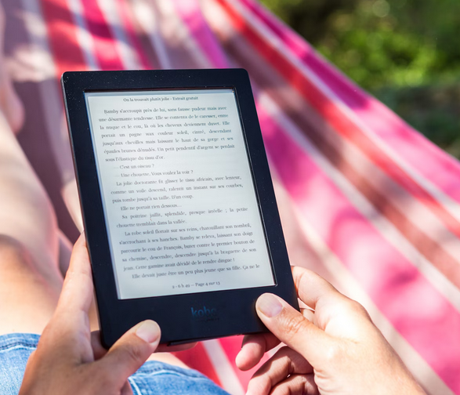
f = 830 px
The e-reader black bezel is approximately 4in in width.
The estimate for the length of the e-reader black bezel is 6in.
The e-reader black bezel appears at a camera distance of 18in.
